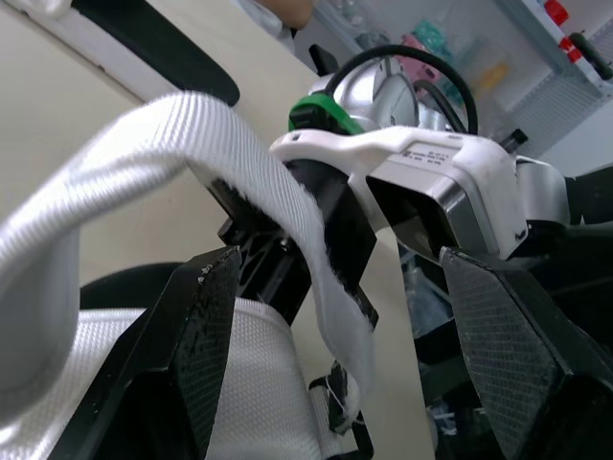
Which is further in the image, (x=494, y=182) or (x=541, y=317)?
(x=494, y=182)

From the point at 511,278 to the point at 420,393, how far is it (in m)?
0.214

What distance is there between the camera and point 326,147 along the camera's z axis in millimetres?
155

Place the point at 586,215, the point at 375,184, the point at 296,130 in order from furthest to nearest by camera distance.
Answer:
the point at 586,215
the point at 296,130
the point at 375,184

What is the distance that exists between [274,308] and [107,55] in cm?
21.3

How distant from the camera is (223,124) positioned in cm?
7.0

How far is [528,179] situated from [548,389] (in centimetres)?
27.2

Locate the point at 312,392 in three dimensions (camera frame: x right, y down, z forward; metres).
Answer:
(0.002, 0.055, 0.128)

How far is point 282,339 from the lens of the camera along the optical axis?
12.6 cm

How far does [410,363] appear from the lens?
27.2 cm

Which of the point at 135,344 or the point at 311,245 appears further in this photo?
the point at 311,245

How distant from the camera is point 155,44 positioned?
0.265m

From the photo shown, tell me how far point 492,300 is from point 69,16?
0.282 meters

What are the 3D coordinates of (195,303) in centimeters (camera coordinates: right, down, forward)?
(-2.0, 1.3, 6.7)

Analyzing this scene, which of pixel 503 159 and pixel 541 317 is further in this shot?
pixel 503 159

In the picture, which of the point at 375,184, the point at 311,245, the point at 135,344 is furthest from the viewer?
the point at 375,184

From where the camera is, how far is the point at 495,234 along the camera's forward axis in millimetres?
120

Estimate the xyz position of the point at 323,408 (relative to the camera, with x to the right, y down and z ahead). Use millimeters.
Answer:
(6, 59, 125)

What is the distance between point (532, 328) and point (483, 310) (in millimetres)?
17

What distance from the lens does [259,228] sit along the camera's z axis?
0.501ft

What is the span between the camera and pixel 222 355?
84 mm

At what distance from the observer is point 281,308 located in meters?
0.138

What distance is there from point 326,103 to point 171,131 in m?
0.119
